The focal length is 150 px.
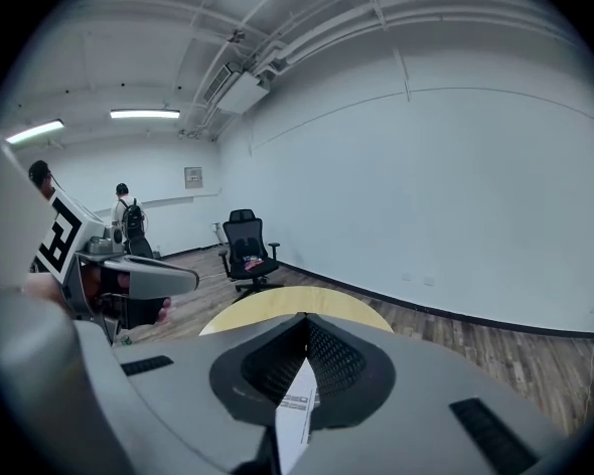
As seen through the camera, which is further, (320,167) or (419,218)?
(320,167)

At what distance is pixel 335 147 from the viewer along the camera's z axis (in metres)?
1.558

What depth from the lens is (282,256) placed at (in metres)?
2.613

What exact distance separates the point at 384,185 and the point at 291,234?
4.805ft

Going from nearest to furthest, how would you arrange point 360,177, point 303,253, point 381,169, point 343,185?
point 381,169
point 360,177
point 343,185
point 303,253

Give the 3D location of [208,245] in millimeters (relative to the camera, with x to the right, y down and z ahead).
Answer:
(-2527, 206, 4054)

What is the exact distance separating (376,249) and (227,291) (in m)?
1.983

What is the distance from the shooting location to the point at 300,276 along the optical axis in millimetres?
2289

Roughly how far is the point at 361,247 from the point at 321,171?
1.018 m

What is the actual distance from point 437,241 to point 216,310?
239.4cm

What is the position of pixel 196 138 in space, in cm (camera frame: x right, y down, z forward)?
(-269.6, -264.6, 328.6)

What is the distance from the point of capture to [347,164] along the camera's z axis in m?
1.511

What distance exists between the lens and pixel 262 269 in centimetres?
154.1

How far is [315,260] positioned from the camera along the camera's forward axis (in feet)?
6.918

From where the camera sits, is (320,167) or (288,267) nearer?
(320,167)

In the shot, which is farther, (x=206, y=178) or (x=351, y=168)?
(x=206, y=178)

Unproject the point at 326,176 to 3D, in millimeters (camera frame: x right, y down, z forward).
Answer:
(349, -729, 1723)

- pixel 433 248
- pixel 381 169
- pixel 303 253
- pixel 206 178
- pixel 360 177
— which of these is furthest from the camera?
pixel 206 178

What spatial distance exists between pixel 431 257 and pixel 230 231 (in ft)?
7.466

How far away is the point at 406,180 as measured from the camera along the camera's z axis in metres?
1.152

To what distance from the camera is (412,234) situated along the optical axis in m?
1.205

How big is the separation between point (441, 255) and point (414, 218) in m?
0.423

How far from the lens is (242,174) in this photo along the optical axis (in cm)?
303.8
